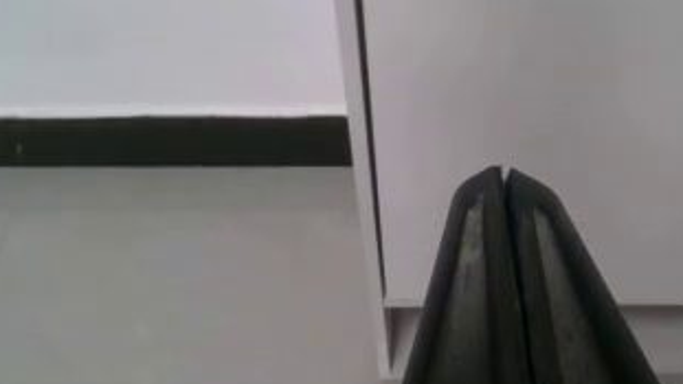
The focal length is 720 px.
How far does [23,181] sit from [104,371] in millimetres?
210

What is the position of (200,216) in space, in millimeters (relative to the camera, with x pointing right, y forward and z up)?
(-118, 636, -22)

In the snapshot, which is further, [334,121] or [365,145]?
[334,121]

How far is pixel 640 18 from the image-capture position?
0.882 ft

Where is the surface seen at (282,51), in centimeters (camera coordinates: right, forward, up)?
(-4.3, 56.8, 10.8)

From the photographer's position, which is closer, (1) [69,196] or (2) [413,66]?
(2) [413,66]

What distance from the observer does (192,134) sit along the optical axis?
63.3cm

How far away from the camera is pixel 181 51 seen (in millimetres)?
576

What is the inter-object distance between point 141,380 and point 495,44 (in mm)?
395

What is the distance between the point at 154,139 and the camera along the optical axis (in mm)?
637

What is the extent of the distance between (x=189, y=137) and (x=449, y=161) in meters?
0.345

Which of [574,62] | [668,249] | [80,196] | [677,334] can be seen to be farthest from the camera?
[80,196]

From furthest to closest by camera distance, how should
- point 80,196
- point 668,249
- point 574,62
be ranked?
point 80,196, point 668,249, point 574,62

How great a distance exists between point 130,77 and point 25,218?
160 mm

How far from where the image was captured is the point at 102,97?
2.020 ft

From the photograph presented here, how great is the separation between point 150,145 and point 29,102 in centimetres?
9.7

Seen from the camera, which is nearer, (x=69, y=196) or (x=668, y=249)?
(x=668, y=249)

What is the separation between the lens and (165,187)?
0.658m

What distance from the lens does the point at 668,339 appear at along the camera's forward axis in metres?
0.527

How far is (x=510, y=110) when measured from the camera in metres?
0.311

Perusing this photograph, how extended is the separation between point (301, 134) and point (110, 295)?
201 millimetres

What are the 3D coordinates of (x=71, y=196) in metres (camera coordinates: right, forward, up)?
(-0.231, 0.659, -0.005)

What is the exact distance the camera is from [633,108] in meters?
0.303
